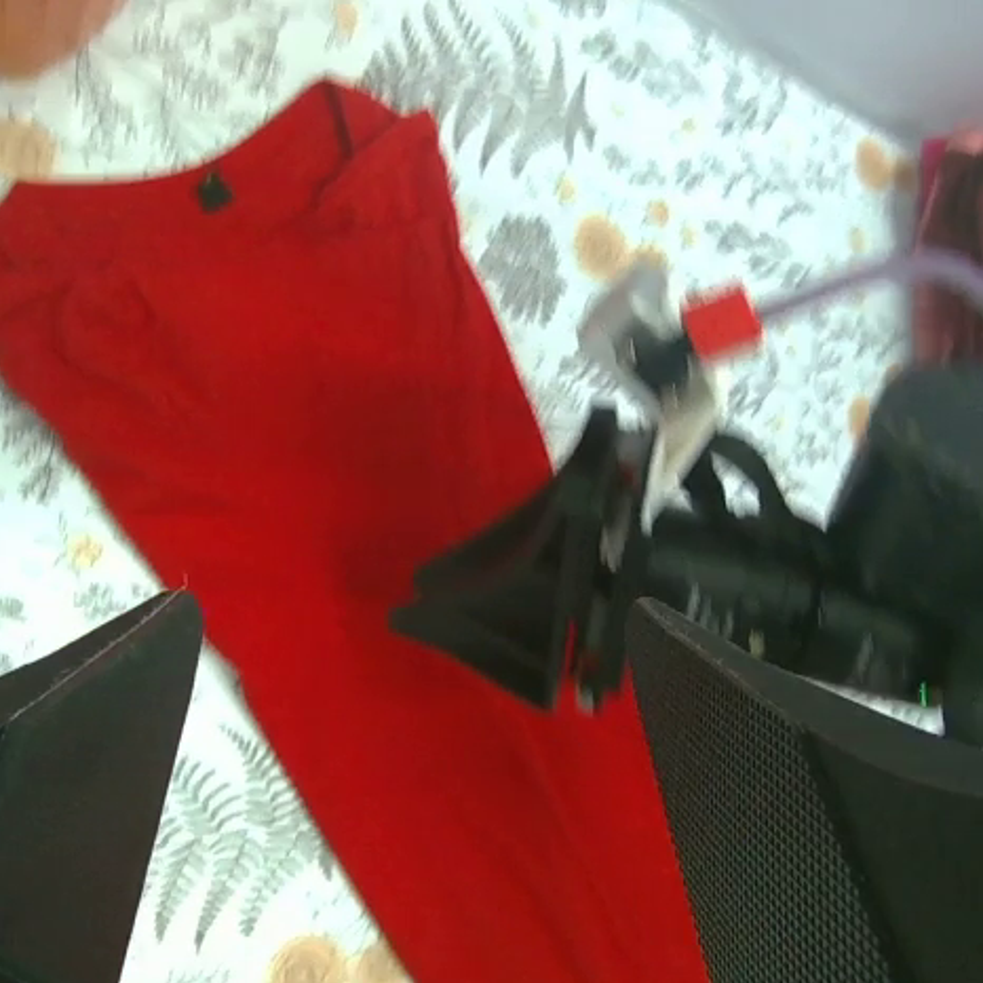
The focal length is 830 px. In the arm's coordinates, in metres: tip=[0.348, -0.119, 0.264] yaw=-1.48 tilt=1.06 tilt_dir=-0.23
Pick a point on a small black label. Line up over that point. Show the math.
Small black label: pixel (211, 190)
Where the gripper would land: (141, 604)
Gap right in the image ≈ 0.023 m
Gap up in the image ≈ 0.192 m
Image right, in the arm's axes = (cos(yaw), sin(yaw)) = (cos(-1.48), sin(-1.48)) = (0.091, -0.996)
Image up, in the arm's axes = (-sin(yaw), cos(yaw)) = (0.996, 0.091)
Move = gap right * image right + gap up * image up = 0.023 * (0.091, -0.996) + 0.192 * (0.996, 0.091) = (0.193, -0.005) m
New position = tip + move = (0.348, -0.119) + (0.193, -0.005) = (0.541, -0.124) m
Distance to move = sqrt(0.193^2 + (-0.005)^2) = 0.193 m
Lined up already (within 0.02 m)? 0.193 >= 0.02, so no
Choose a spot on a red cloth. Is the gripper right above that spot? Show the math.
Red cloth: pixel (273, 374)
Where the gripper would land: (141, 604)
Gap right in the image ≈ 0.055 m
Gap up in the image ≈ 0.108 m
Image right, in the arm's axes = (cos(yaw), sin(yaw)) = (cos(-1.48), sin(-1.48)) = (0.091, -0.996)
Image up, in the arm's axes = (-sin(yaw), cos(yaw)) = (0.996, 0.091)
Move = gap right * image right + gap up * image up = 0.055 * (0.091, -0.996) + 0.108 * (0.996, 0.091) = (0.113, -0.045) m
New position = tip + move = (0.348, -0.119) + (0.113, -0.045) = (0.461, -0.164) m
Distance to move = sqrt(0.113^2 + (-0.045)^2) = 0.122 m
Lined up (within 0.02 m)? 0.122 >= 0.02, so no
